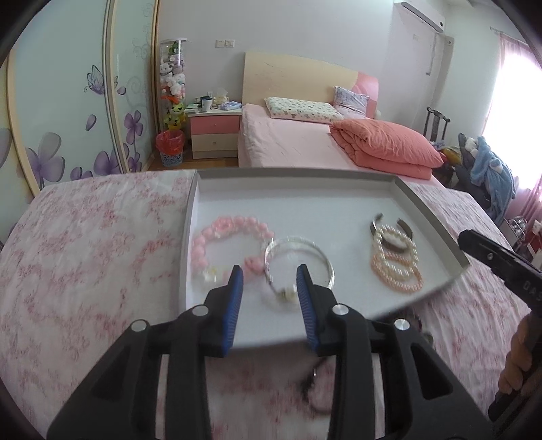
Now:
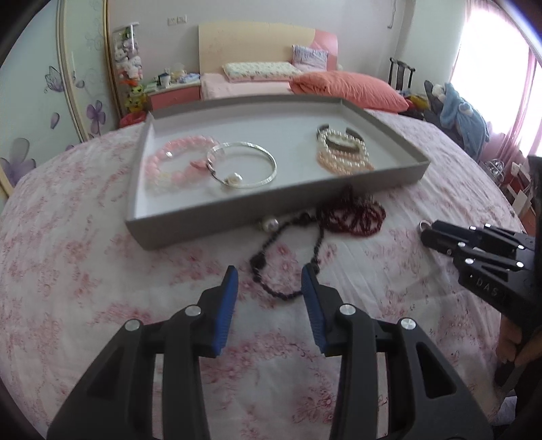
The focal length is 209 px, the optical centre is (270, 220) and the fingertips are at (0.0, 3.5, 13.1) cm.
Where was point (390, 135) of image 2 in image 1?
[437, 228]
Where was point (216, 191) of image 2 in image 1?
[272, 300]
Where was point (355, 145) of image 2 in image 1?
[406, 246]
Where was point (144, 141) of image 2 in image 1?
[190, 209]
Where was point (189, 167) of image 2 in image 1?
[243, 266]
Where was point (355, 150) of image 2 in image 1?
[405, 251]
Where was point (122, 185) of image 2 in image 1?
[162, 262]
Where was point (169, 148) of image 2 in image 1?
[218, 228]
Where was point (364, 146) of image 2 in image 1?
[415, 248]
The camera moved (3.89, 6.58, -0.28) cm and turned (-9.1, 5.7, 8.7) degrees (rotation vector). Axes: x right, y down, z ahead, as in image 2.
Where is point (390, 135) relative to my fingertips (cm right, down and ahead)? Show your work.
In image 1: (437, 228)
Lens distortion: too large to triangulate
Estimated depth ≈ 25.3 cm
Right of the camera ≈ 17.8 cm
Down from the camera ≈ -12.7 cm
From the fingertips = (right, down, depth) - fingertips = (17.8, -12.7, 25.3) - (0.0, 3.5, 13.1) = (17.8, -16.2, 12.2) cm
Would closing now pinch that exact spot? no
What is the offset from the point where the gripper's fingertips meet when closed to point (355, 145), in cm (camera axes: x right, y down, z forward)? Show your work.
In image 1: (406, 246)
Lens distortion: too large to triangulate
Estimated depth ≈ 23.6 cm
Right of the camera ≈ 10.8 cm
Down from the camera ≈ -9.5 cm
From the fingertips = (right, down, depth) - fingertips = (10.8, -9.5, 23.6) - (0.0, 3.5, 13.1) = (10.8, -13.0, 10.5) cm
Would closing now pinch that exact spot? no
